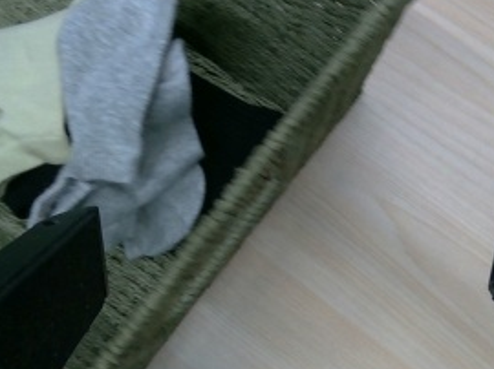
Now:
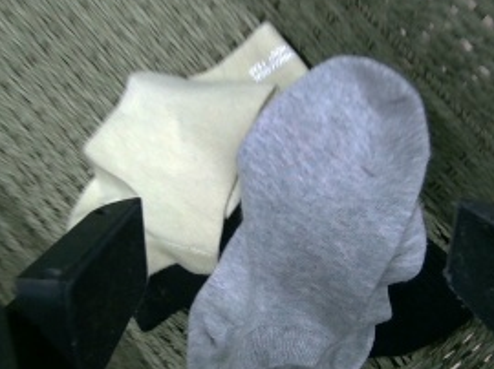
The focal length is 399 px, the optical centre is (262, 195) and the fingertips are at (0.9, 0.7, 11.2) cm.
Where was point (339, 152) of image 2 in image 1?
[131, 30]
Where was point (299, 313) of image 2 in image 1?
[108, 141]
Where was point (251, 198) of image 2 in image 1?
[63, 66]
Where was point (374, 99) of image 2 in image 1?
out of view
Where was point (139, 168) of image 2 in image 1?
[0, 90]
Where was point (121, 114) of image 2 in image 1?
out of view
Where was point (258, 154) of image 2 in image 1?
[66, 37]
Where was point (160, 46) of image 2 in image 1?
[20, 12]
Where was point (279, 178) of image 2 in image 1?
[82, 50]
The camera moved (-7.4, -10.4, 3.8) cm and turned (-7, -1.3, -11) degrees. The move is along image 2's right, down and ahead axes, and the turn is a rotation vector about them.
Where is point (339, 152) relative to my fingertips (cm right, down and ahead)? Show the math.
Match in image 1: (131, 30)
Lens distortion: small
Without the rotation = (131, 30) rotated by (7, 1.3, 11) degrees = (173, -52)
Parallax in y = -52 − 152 = -204 px
Pixels from centre = -52 − 195 = -247 px
Depth = (focal length × move down − pixels from centre × move ahead) / parallax = (399 × (-10.4) − (-247) × 3.8) / (-204) = (-4149.6 − (-938.6)) / (-204) = -3211 / (-204) = 15.7 cm
Right of the camera = (x − centre x) × depth / focal length = (339 − 262) × 15.7 / 399 = 3.0 cm
Down from the camera = (y − centre y) × depth / focal length = (152 − 195) × 15.7 / 399 = -1.7 cm
Offset = (right, down, depth) − fingertips = (3.0, -1.7, 15.7) − (0.9, 0.7, 11.2) = (2.1, -2.4, 4.5) cm
Would closing now pinch that exact spot? no
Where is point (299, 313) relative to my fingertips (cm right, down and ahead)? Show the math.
Match in image 1: (108, 141)
Lens distortion: small
Without the rotation = (108, 141) rotated by (7, 1.3, 11) degrees = (132, 63)
Parallax in y = 63 − 313 = -250 px
Pixels from centre = 63 − 195 = -132 px
Depth = (focal length × move down − pixels from centre × move ahead) / parallax = (399 × (-10.4) − (-132) × 3.8) / (-250) = (-4149.6 − (-501.6)) / (-250) = -3648 / (-250) = 14.6 cm
Right of the camera = (x − centre x) × depth / focal length = (299 − 262) × 14.6 / 399 = 1.4 cm
Down from the camera = (y − centre y) × depth / focal length = (313 − 195) × 14.6 / 399 = 4.3 cm
Offset = (right, down, depth) − fingertips = (1.4, 4.3, 14.6) − (0.9, 0.7, 11.2) = (0.5, 3.6, 3.4) cm
Would closing now pinch that exact spot? no
